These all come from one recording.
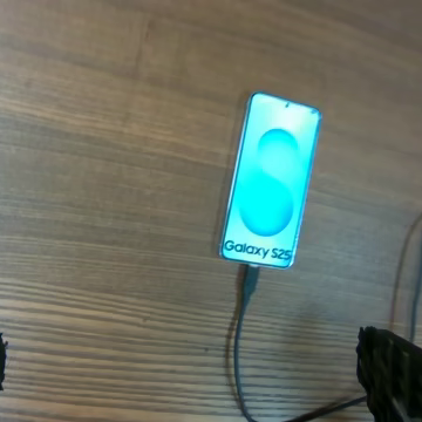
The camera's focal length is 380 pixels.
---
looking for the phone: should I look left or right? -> right
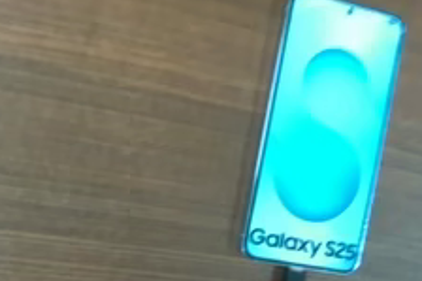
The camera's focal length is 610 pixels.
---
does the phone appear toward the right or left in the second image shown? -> right
